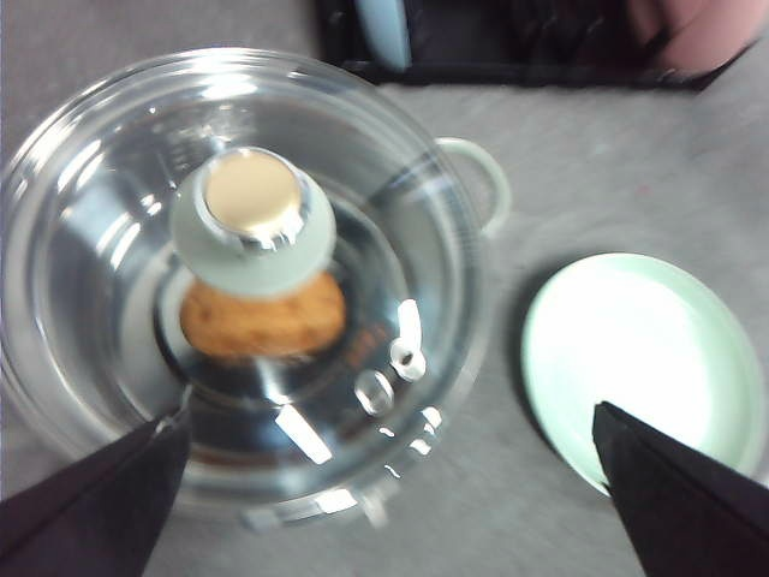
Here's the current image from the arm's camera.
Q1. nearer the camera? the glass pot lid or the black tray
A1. glass pot lid

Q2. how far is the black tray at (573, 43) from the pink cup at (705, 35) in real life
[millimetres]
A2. 110

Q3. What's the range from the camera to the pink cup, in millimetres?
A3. 476

